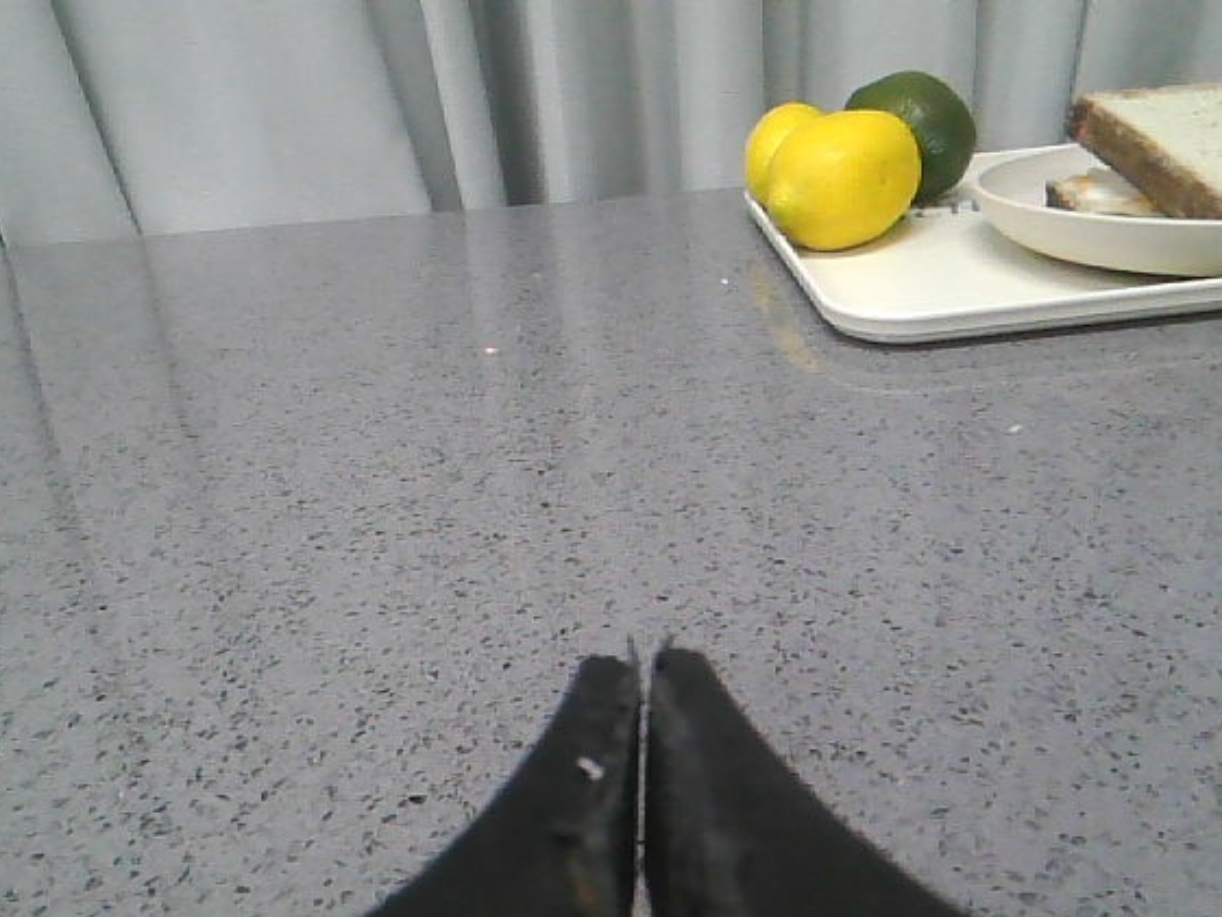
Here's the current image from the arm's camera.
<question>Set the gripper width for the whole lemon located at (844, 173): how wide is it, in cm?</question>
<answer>About 7.3 centimeters across.</answer>
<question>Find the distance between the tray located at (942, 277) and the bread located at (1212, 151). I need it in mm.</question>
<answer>About 112 millimeters.</answer>
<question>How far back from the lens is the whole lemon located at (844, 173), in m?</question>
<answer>Estimated at 0.492 meters.</answer>
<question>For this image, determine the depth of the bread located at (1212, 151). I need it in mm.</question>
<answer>Depth: 425 millimeters.</answer>
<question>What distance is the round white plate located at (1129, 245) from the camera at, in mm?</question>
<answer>About 414 millimeters.</answer>
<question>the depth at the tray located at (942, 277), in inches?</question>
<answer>It's 18.7 inches away.</answer>
